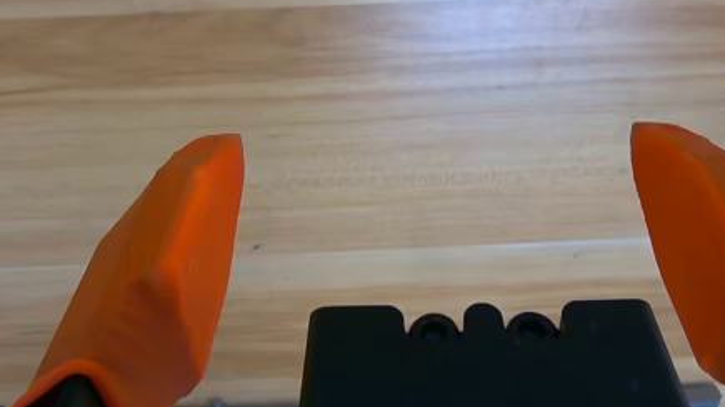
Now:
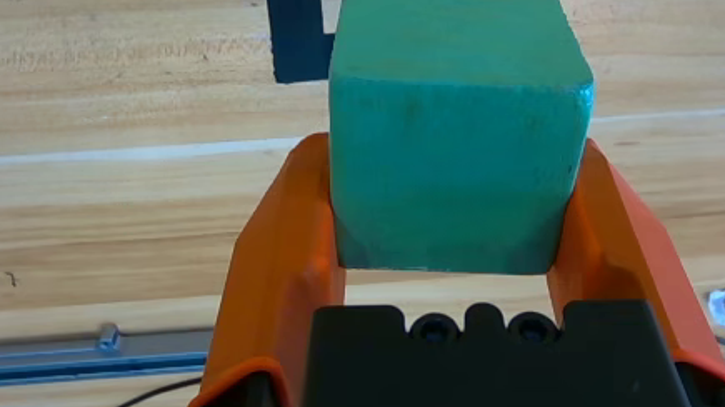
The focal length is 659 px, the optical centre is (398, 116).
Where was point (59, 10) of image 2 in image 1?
[700, 135]
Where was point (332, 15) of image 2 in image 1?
out of view
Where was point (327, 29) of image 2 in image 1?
out of view
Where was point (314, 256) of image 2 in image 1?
on the gripper
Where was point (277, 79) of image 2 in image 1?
out of view
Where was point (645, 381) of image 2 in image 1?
on the gripper
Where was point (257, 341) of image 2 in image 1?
on the gripper
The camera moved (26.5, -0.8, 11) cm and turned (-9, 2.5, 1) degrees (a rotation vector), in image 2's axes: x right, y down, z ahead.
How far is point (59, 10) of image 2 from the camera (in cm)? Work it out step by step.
In image 1: (700, 135)
Lens distortion: small
Corrected for the turn = (700, 135) rotated by (9, -2.5, -1) degrees = (668, 27)
Parallax in x = 668 - 59 = 609 px
Pixels from centre = 668 - 398 = 270 px
Depth = (focal length * move right - pixels from centre * move ahead) / parallax = (659 * 26.5 - 270 * 11) / 609 = (17463.5 - 2970) / 609 = 14493.5 / 609 = 23.8 cm
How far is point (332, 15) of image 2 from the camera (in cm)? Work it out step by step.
In image 1: out of view, so can't triangulate
Estimated depth ~ 24.5 cm
